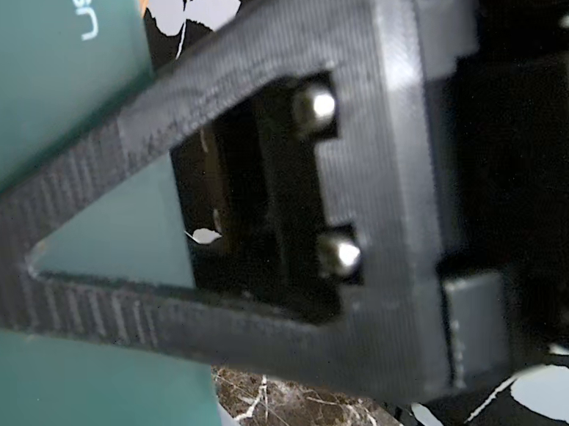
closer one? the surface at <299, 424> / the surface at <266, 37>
surface at <266, 37>
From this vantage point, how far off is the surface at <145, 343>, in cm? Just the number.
8.1
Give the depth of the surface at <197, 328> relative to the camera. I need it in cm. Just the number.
8.3
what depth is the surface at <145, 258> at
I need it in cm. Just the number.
8.9
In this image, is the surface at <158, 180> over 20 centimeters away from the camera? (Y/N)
N.
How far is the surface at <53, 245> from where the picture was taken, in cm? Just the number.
8.1
